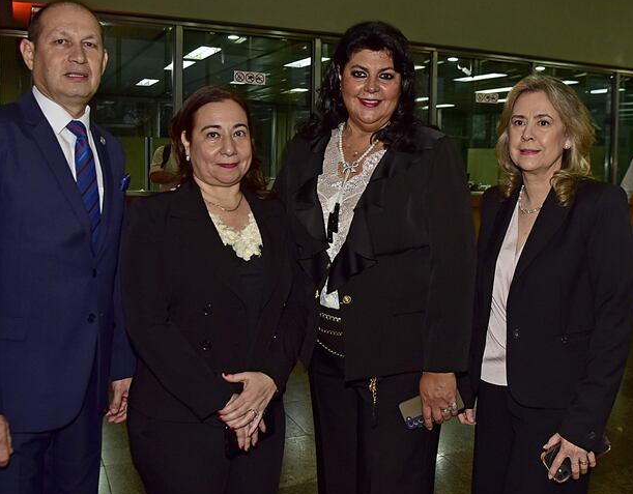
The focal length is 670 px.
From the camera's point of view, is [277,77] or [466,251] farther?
[277,77]

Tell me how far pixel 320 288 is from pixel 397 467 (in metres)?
0.60

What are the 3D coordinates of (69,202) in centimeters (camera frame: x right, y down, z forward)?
(-67, -12, 180)

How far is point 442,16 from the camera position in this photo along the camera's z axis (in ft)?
28.9

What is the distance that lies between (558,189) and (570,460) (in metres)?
0.79

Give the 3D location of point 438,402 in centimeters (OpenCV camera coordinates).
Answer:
(37, 46, 202)

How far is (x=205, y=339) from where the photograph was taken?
73.0 inches

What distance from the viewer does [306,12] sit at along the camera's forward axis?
26.2 feet

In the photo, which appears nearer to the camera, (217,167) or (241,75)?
(217,167)

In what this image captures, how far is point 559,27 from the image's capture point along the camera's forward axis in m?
9.77

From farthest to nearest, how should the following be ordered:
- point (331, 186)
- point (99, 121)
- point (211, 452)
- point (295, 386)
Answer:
point (99, 121) → point (295, 386) → point (331, 186) → point (211, 452)

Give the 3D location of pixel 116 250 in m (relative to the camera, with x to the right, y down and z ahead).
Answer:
(-0.60, 0.01, 2.00)

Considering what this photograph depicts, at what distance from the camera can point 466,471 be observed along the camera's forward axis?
11.4 feet

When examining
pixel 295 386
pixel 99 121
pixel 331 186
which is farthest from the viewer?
pixel 99 121

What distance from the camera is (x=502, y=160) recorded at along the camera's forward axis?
2.29 meters

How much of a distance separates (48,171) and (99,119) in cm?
609

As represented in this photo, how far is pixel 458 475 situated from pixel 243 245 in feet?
6.97

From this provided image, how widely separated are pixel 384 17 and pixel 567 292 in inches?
282

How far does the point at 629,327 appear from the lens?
1935 mm

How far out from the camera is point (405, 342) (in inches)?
80.7

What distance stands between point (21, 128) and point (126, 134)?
607 cm

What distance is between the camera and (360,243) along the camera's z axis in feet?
6.65
